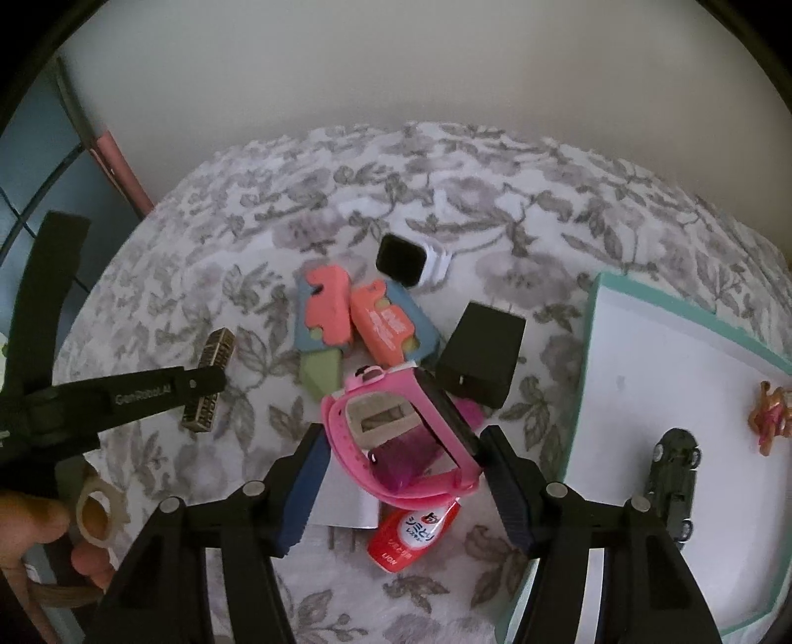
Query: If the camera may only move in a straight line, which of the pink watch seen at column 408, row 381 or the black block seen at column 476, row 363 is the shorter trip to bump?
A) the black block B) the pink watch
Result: B
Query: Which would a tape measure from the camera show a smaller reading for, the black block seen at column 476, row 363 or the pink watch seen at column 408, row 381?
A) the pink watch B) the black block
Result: A
